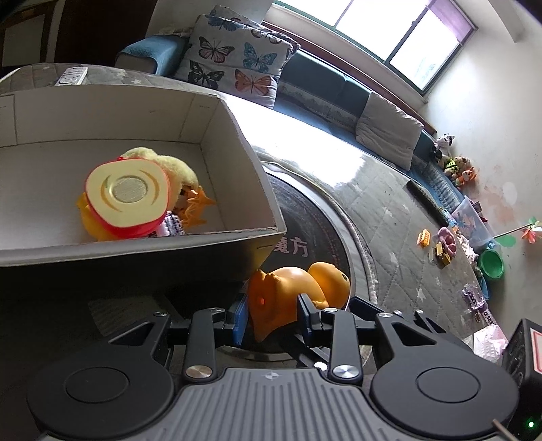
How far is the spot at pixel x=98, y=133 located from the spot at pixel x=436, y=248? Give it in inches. 23.3
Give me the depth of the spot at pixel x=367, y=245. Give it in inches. 12.9
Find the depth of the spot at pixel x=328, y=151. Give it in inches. 18.1
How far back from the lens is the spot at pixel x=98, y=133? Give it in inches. 8.2
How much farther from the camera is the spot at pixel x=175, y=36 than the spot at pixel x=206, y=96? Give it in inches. 30.7
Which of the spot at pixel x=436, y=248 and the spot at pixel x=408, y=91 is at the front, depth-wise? spot at pixel x=436, y=248
